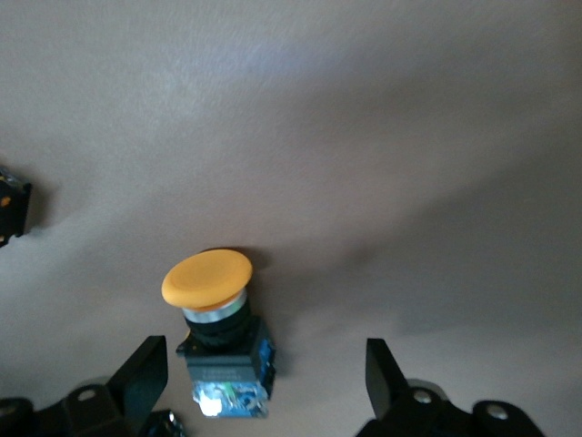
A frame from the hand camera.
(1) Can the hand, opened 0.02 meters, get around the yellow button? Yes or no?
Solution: no
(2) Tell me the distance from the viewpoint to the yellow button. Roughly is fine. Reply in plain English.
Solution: Somewhere near 0.15 meters.
